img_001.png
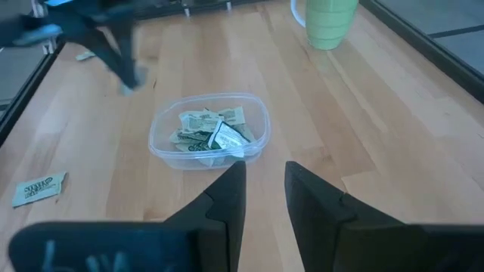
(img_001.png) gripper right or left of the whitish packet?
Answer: Right.
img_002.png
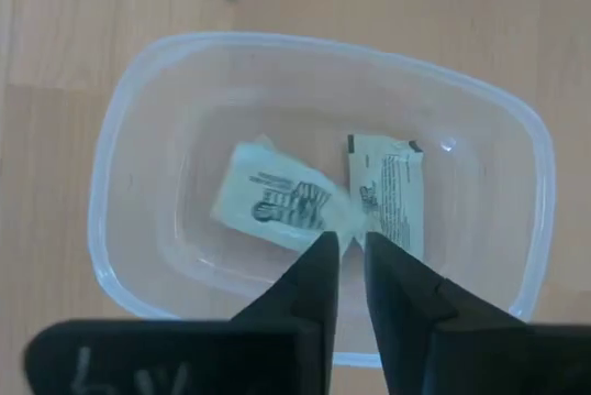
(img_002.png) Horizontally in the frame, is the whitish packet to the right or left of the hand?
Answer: Right.
